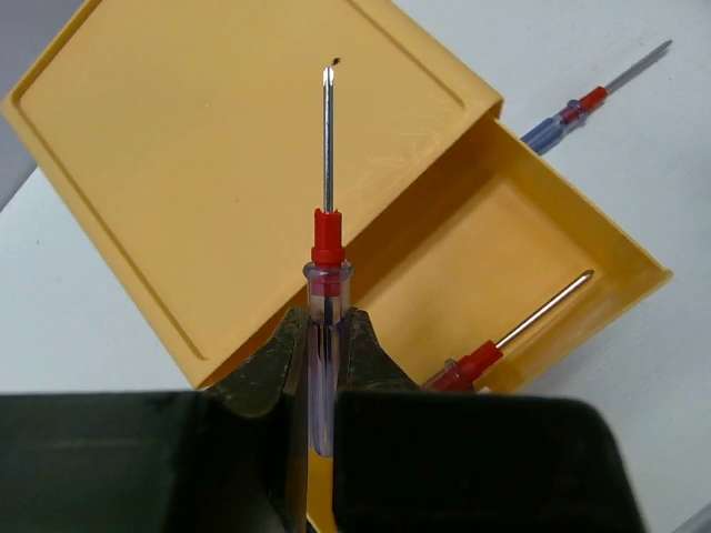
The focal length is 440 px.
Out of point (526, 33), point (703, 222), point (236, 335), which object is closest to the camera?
point (236, 335)

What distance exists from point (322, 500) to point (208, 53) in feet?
0.731

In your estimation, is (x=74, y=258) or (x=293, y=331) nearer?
(x=293, y=331)

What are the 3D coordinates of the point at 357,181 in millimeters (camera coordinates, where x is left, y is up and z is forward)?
(-4, 38, 187)

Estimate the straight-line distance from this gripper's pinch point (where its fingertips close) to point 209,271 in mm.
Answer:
81

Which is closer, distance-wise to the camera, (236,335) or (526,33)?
(236,335)

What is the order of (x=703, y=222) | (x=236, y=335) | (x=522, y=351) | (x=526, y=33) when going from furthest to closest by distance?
(x=526, y=33) → (x=703, y=222) → (x=522, y=351) → (x=236, y=335)

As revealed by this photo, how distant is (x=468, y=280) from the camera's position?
0.237 meters

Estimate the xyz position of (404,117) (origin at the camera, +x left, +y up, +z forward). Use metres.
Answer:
(-0.024, 0.065, 0.183)

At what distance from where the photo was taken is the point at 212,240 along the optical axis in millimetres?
204

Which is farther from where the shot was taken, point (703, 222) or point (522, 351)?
point (703, 222)

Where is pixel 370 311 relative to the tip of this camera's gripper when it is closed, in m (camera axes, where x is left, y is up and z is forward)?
(-0.019, -0.007, 0.101)

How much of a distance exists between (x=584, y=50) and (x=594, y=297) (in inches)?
10.86

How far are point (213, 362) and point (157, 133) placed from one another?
117 mm

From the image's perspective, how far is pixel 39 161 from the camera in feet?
0.772

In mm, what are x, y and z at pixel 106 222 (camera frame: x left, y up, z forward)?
(124, 25, 223)

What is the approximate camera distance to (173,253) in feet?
0.685

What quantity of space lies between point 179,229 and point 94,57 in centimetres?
11.1

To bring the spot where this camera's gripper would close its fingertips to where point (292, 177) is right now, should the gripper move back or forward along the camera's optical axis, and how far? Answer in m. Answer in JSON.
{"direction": "forward", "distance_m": 0.046}

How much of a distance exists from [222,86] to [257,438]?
19.9cm

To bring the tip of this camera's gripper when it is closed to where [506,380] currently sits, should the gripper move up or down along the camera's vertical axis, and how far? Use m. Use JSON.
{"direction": "down", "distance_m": 0.035}

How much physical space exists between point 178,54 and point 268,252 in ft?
0.373

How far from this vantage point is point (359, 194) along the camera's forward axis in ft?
0.609

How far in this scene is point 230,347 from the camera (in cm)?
19.7

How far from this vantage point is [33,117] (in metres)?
0.239

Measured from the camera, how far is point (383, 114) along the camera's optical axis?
0.186 meters

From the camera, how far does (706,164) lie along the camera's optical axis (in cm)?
34.3
